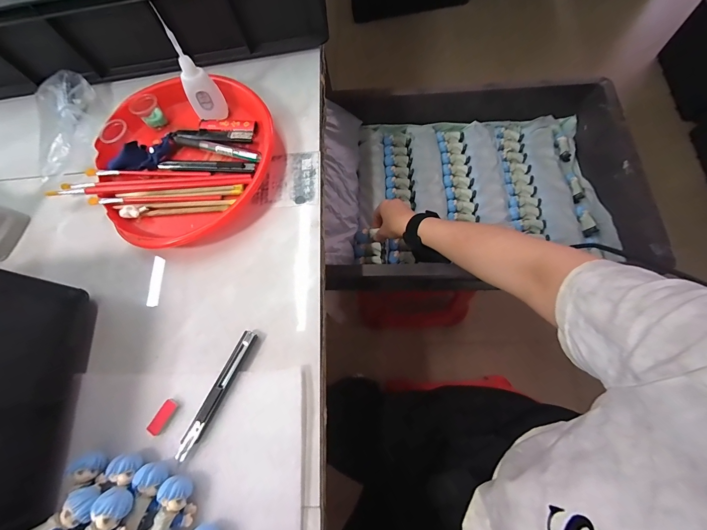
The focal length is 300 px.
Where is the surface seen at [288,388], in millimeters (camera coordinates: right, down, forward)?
(-67, 126, 310)

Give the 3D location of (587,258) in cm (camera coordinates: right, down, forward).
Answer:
(22.1, -0.6, 28.7)

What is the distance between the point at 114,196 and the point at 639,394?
567 mm

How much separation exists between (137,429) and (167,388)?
46 millimetres

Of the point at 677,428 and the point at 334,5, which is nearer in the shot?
the point at 677,428

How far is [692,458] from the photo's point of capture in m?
0.162

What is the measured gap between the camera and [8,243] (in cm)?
39.8

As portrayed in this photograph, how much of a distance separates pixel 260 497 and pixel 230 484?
33 mm

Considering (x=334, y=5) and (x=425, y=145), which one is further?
(x=334, y=5)

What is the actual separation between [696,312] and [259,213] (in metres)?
0.396

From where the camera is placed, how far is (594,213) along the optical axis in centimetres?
59.1

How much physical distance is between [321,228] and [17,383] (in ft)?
1.094

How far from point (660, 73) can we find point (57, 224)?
1.991 m

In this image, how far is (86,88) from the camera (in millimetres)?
464

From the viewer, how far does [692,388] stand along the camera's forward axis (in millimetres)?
171

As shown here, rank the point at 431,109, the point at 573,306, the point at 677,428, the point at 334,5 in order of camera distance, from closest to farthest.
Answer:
1. the point at 677,428
2. the point at 573,306
3. the point at 431,109
4. the point at 334,5

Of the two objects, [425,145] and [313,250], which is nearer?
[313,250]

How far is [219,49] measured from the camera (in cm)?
46.0

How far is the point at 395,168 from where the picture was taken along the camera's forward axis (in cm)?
66.6

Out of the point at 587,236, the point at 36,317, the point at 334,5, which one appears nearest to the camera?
the point at 36,317

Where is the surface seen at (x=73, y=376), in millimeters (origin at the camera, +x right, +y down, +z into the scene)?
(-308, 123, 335)

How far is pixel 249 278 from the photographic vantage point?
1.196ft

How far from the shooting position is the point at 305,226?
0.374 meters
